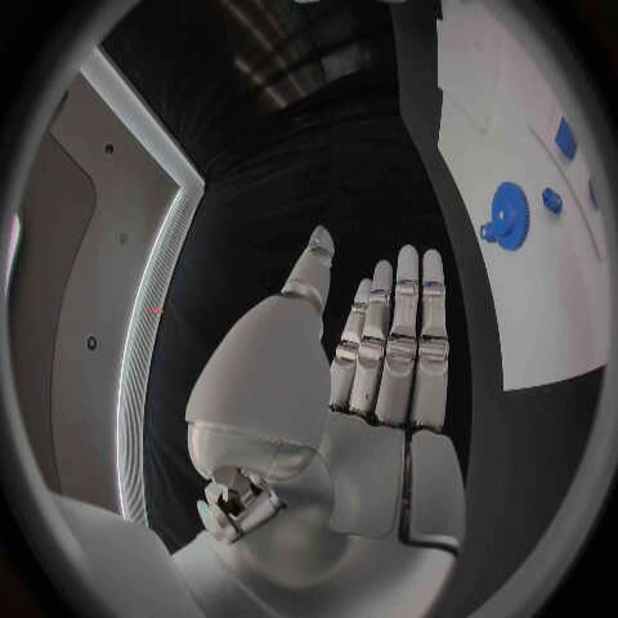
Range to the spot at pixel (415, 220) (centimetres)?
59.9 cm.

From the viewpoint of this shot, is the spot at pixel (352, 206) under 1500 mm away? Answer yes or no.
yes

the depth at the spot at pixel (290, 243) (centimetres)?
Roughly 79.5 cm from the viewpoint.

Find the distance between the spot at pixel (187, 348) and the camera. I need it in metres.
About 0.894 m.

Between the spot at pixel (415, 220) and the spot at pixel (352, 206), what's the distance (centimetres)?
Looks like 28.2 cm.

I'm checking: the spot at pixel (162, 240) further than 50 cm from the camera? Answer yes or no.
yes

